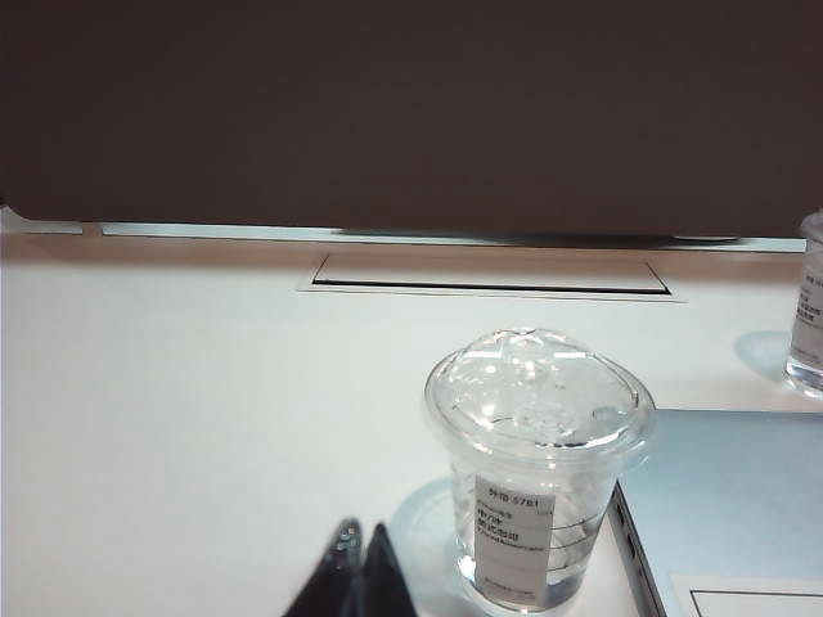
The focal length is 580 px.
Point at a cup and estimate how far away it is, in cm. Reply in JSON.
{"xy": [538, 469], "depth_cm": 20.8}
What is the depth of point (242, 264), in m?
0.687
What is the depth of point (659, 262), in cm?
70.2
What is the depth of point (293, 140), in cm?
67.4
